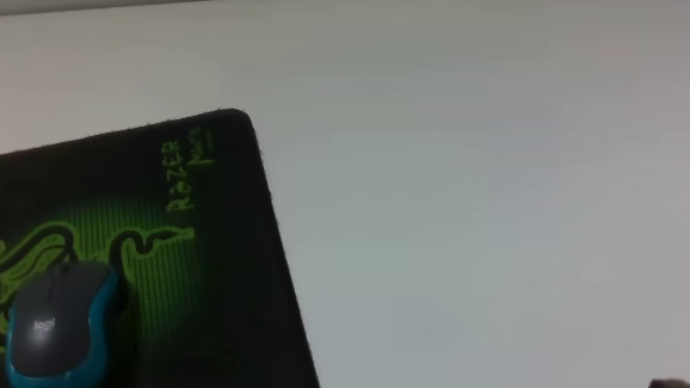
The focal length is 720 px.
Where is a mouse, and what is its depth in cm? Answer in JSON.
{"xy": [61, 312], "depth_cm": 39.6}
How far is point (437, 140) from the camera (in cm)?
50.8
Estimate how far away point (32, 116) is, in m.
0.56
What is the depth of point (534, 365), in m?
0.40
